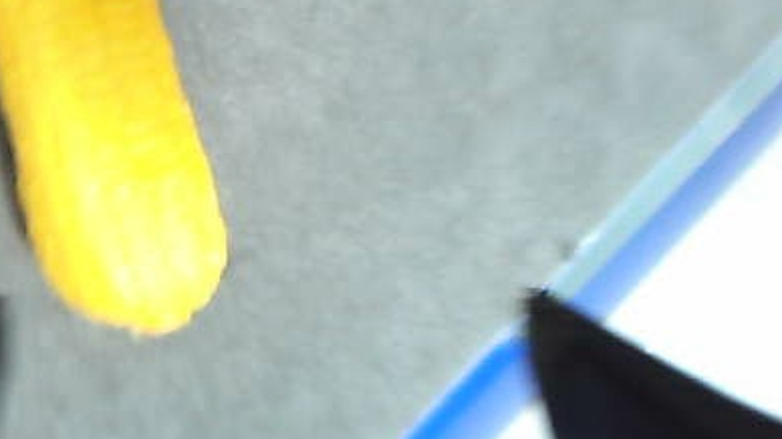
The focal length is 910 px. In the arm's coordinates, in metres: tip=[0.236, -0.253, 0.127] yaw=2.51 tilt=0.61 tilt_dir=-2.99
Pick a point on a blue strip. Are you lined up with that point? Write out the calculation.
Blue strip: at (633, 260)
Going straight down, the gripper lands at: (108, 279)
Offset right in the image ≈ 0.210 m
Offset up in the image ≈ -0.006 m, ignoring height (the point only appears above the landing spot because of the viewpoint)
Image right, in the arm's axes = (cos(yaw), sin(yaw)) = (cos(2.51), sin(2.51)) = (-0.807, 0.590)
Image up, in the arm's axes = (-sin(yaw), cos(yaw)) = (-0.590, -0.807)
Move = offset right · image right + offset up · image up = 0.210 · (-0.807, 0.590) + (-0.006) · (-0.590, -0.807) = (-0.166, 0.129) m
Target = tip + move = (0.236, -0.253) + (-0.166, 0.129) = (0.070, -0.124) m
Length of the move = √((-0.166)² + 0.129²) = 0.210 m
Lined up (within 0.02 m)? 0.210 ≥ 0.02, so no
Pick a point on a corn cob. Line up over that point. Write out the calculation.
Corn cob: at (83, 49)
Going straight down, the gripper lands at: (108, 279)
Offset right in the image ≈ -0.006 m
Offset up in the image ≈ 0.051 m
Image right, in the arm's axes = (cos(yaw), sin(yaw)) = (cos(2.51), sin(2.51)) = (-0.807, 0.590)
Image up, in the arm's axes = (-sin(yaw), cos(yaw)) = (-0.590, -0.807)
Move = offset right · image right + offset up · image up = -0.006 · (-0.807, 0.590) + 0.051 · (-0.590, -0.807) = (-0.025, -0.045) m
Target = tip + move = (0.236, -0.253) + (-0.025, -0.045) = (0.211, -0.298) m
Length of the move = √((-0.025)² + (-0.045)²) = 0.051 m
Already lined up (within 0.02 m)? 0.051 ≥ 0.02, so no
